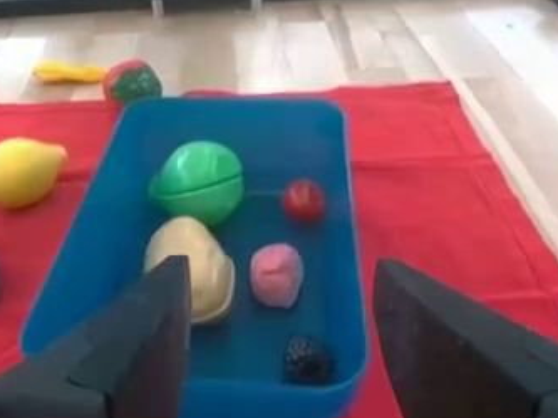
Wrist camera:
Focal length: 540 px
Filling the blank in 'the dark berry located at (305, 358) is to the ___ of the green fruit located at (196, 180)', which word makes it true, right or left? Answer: right
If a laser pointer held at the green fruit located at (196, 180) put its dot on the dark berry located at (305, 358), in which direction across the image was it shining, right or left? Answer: right
